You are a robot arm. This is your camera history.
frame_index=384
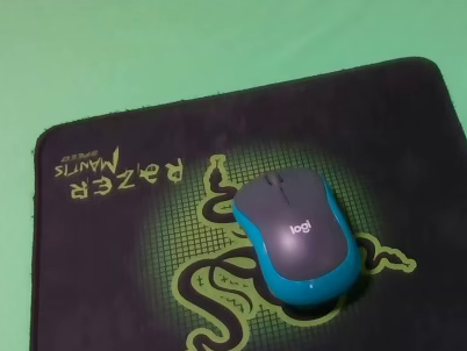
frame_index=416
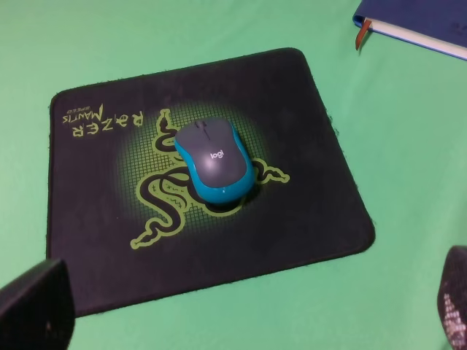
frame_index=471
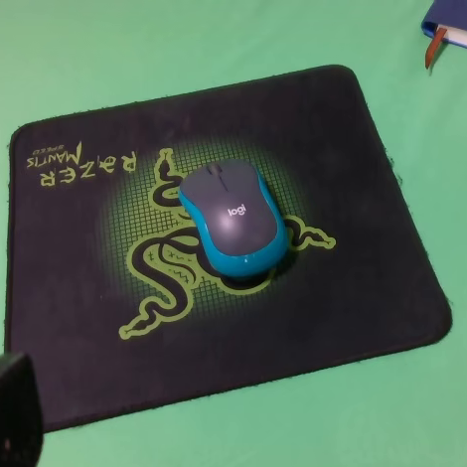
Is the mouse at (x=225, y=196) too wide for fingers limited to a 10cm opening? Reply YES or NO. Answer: NO
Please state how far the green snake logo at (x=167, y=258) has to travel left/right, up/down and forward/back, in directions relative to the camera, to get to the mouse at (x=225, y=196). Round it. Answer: right by 4cm / up by 4cm / back by 2cm
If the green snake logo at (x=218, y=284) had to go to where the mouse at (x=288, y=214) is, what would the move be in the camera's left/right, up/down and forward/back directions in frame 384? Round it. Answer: right by 4cm / up by 4cm / back by 2cm
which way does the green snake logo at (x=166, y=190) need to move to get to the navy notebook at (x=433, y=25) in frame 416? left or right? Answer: right
